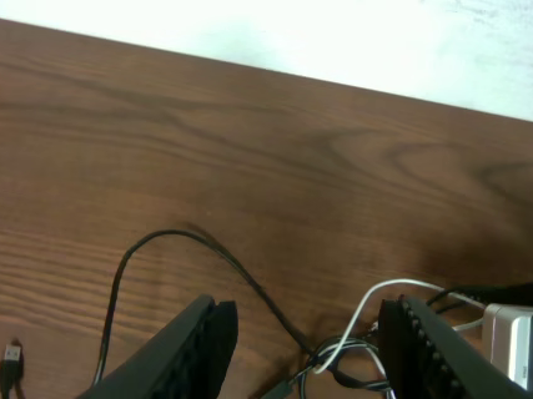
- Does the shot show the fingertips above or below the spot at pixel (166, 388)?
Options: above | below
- above
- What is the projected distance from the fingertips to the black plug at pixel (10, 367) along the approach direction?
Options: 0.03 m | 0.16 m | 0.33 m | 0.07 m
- 0.16 m
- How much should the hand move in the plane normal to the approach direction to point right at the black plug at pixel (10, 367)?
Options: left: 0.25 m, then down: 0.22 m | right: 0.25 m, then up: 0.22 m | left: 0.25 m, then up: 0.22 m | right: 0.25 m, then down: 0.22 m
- left: 0.25 m, then down: 0.22 m
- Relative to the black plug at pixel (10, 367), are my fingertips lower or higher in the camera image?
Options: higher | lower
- higher
